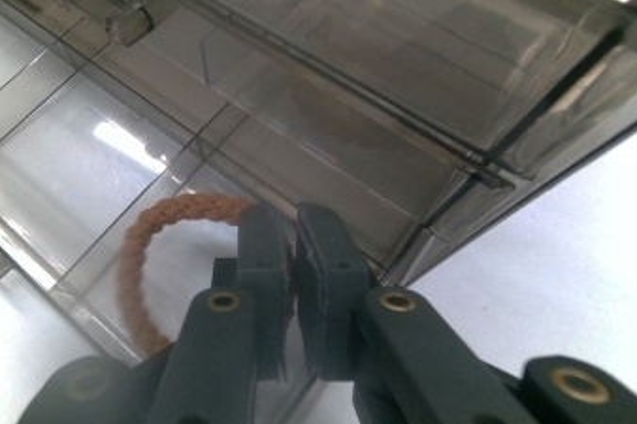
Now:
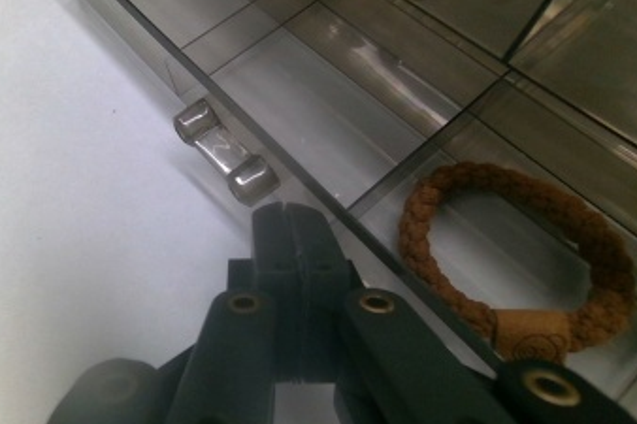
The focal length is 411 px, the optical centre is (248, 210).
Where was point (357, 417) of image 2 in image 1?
on the gripper
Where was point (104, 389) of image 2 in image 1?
on the gripper
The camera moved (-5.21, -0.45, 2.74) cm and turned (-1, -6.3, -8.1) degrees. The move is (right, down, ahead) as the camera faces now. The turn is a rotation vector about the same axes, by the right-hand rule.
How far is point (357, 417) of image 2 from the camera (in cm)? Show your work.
In image 1: it moves with the camera, so can't triangulate
Depth ≈ 6.2 cm
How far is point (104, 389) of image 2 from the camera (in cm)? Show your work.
In image 1: it moves with the camera, so can't triangulate
Depth ≈ 5.4 cm
